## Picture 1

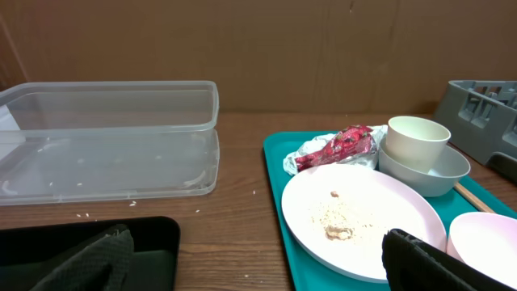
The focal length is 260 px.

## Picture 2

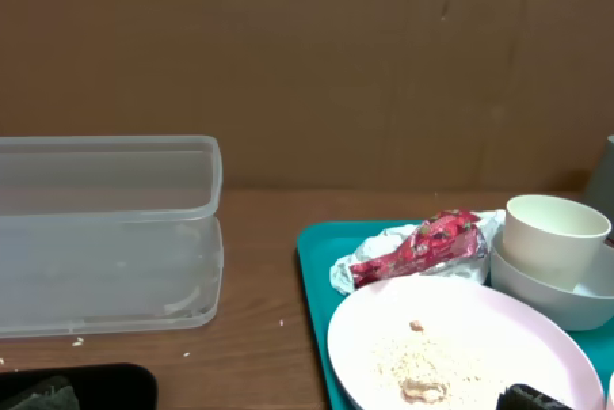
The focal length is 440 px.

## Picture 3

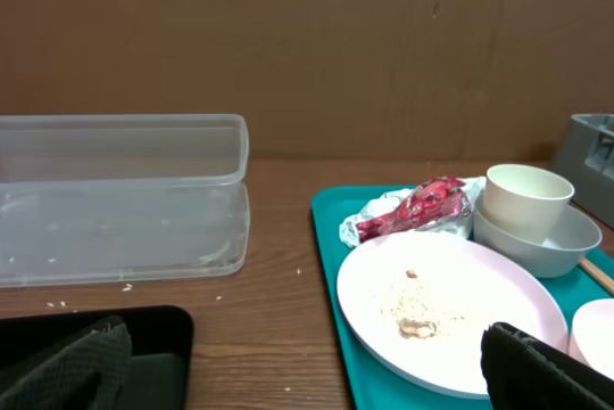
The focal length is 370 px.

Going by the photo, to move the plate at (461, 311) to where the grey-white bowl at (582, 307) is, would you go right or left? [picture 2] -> right
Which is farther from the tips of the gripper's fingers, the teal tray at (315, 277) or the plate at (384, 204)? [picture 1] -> plate
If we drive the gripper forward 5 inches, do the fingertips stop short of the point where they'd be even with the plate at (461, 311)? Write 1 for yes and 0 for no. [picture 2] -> 1
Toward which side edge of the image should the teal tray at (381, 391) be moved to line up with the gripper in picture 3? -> left
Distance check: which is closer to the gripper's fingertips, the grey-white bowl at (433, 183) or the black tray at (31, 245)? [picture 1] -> black tray
